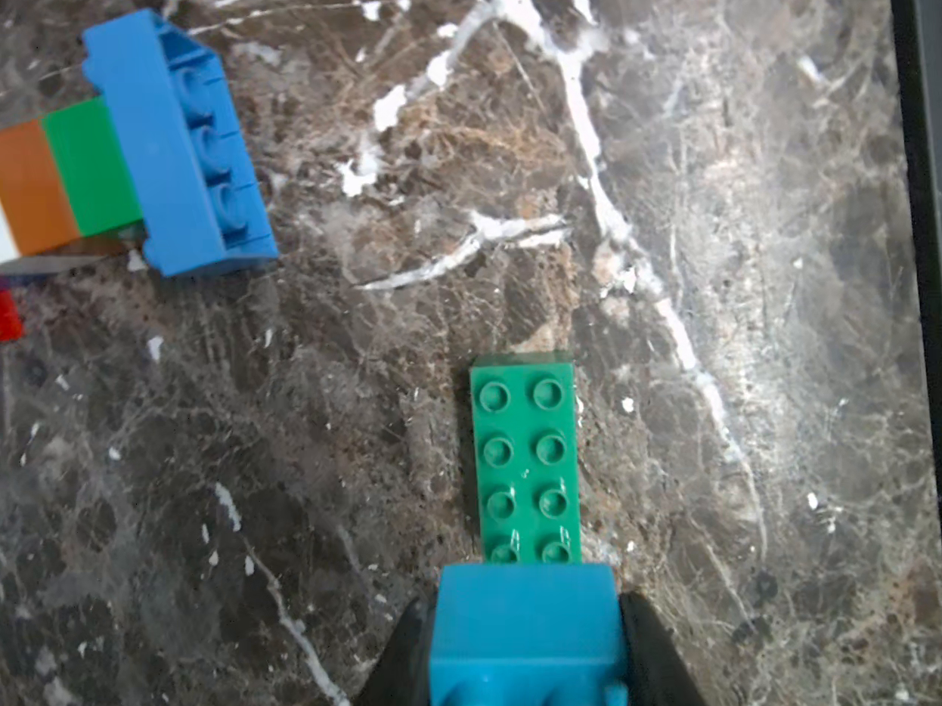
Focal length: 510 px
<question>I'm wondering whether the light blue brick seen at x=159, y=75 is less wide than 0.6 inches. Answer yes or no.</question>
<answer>no</answer>
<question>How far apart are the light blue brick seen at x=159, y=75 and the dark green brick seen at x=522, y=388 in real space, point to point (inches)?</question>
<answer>5.0 inches</answer>
